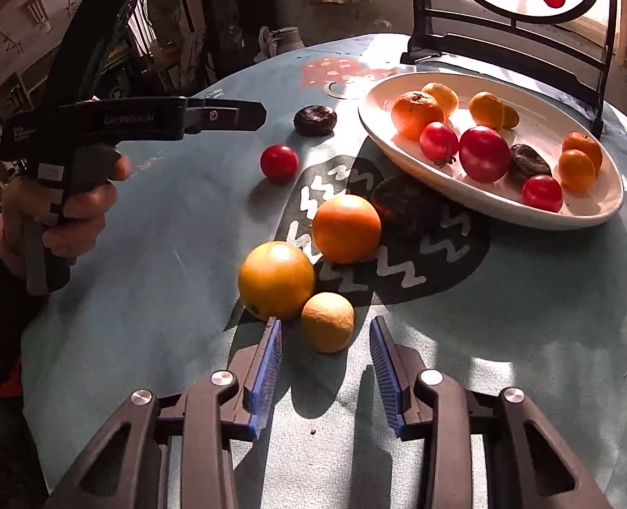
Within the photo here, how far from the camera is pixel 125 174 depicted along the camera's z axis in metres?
0.153

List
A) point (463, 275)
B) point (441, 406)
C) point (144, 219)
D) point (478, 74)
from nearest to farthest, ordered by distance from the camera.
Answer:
point (441, 406) → point (463, 275) → point (144, 219) → point (478, 74)

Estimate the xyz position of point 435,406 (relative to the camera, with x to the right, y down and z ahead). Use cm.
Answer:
(3.2, 4.0, 6.2)

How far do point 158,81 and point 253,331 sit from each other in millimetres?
3539

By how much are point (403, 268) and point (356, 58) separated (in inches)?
16.81

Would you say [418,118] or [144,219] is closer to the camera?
[418,118]

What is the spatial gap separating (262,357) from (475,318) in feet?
0.351

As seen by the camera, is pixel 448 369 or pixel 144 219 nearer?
pixel 448 369

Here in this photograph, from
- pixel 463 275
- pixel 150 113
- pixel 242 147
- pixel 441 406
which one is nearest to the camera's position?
pixel 441 406

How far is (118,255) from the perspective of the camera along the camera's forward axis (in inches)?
8.10

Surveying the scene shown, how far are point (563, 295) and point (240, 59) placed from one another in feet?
6.041

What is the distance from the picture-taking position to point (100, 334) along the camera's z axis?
157 mm

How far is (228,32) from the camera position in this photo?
1.269m

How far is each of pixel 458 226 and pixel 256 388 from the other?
0.151m

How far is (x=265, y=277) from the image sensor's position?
0.417ft

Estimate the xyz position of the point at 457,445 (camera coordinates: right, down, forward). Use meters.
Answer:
(0.032, 0.044, 0.047)

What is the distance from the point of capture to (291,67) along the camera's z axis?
40.2cm

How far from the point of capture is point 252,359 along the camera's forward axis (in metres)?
0.091

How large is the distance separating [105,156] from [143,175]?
0.544 feet

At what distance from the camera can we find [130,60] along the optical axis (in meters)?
2.675

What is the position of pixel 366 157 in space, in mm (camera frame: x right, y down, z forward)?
(43, -79, 218)

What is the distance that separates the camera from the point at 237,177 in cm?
23.7
